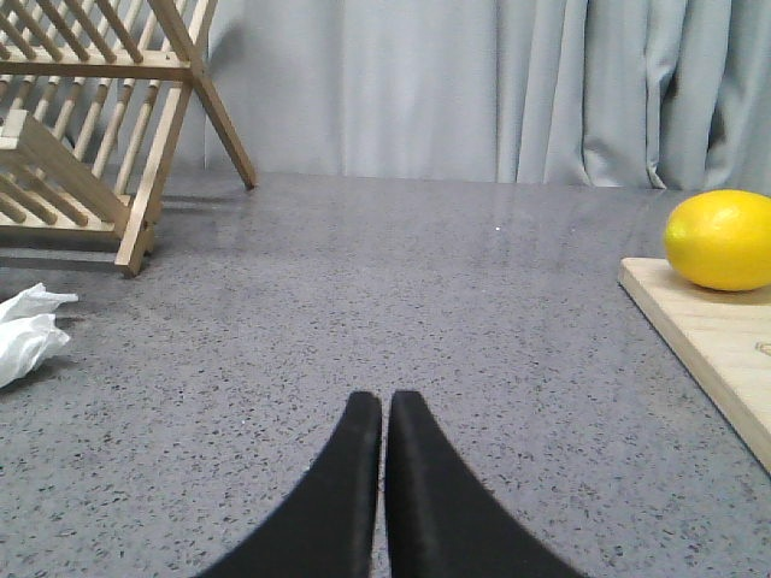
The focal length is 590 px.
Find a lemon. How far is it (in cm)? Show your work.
Location: (719, 239)
Endpoints: (716, 190), (716, 289)
Apparent size = 289 - 190 = 99 px
Physical size ≈ 6.1 cm
Depth = focal length · physical size / apparent size = 590 · 6.1 / 99 = 36.4 cm
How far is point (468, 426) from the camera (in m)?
0.269
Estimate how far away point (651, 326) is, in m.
0.371
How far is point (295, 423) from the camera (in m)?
0.269
